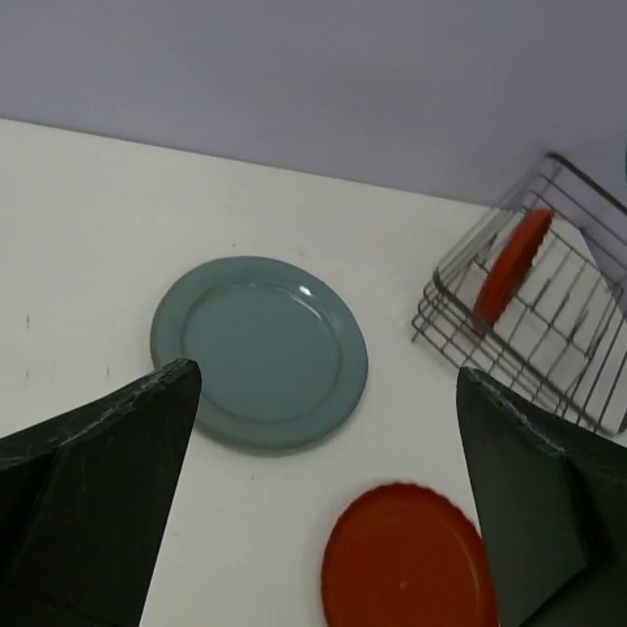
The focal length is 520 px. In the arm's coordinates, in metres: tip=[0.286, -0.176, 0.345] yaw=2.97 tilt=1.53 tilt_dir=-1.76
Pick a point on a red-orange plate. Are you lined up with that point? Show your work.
Red-orange plate: pixel (404, 564)
Spot straight below the gripper: (173, 576)
Error right in the picture ≈ 0.198 m
Error up in the picture ≈ 0.023 m
Picture right, in the arm's axes = (cos(yaw), sin(yaw)) = (cos(2.97), sin(2.97)) = (-0.985, 0.171)
Picture up, in the arm's axes = (-sin(yaw), cos(yaw)) = (-0.171, -0.985)
Move = error right × picture right + error up × picture up = 0.198 × (-0.985, 0.171) + 0.023 × (-0.171, -0.985) = (-0.199, 0.011) m
Goal = tip + move = (0.286, -0.176) + (-0.199, 0.011) = (0.087, -0.165) m
Length of the move = √((-0.199)² + 0.011²) = 0.199 m
Lined up (within 0.02 m)? 0.199 ≥ 0.02, so no
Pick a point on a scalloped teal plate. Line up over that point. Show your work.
Scalloped teal plate: pixel (273, 340)
Spot straight below the gripper: (173, 576)
Error right in the picture ≈ 0.054 m
Error up in the picture ≈ 0.226 m
Picture right, in the arm's axes = (cos(yaw), sin(yaw)) = (cos(2.97), sin(2.97)) = (-0.985, 0.171)
Picture up, in the arm's axes = (-sin(yaw), cos(yaw)) = (-0.171, -0.985)
Move = error right × picture right + error up × picture up = 0.054 × (-0.985, 0.171) + 0.226 × (-0.171, -0.985) = (-0.092, -0.213) m
Goal = tip + move = (0.286, -0.176) + (-0.092, -0.213) = (0.194, -0.389) m
Length of the move = √((-0.092)² + (-0.213)²) = 0.232 m
Lined up before the move (within 0.02 m)? 0.232 ≥ 0.02, so no
